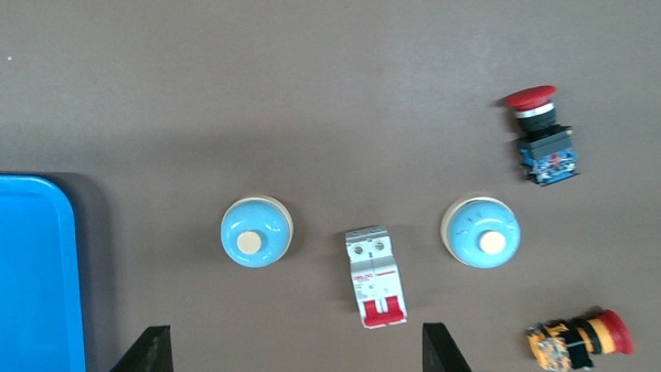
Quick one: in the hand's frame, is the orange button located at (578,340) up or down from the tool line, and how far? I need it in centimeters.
The up/down offset of the orange button located at (578,340) from the tool axis, in the gripper's own frame, is 10.8 centimeters down.
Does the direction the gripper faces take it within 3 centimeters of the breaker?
no
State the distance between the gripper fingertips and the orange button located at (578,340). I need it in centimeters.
The orange button located at (578,340) sits 32.4 centimeters from the gripper's fingertips.
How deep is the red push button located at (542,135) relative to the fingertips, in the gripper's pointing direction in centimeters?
The approach-axis offset between the TCP and the red push button located at (542,135) is 19.4 centimeters.
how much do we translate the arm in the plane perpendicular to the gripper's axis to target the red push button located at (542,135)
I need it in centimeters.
Relative to where the gripper currently aims, the red push button located at (542,135) lies 19.2 centimeters right and 7.1 centimeters up.
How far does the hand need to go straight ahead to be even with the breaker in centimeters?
Depth-wise, along the approach, the breaker lies in front of the fingers by 16.3 centimeters.
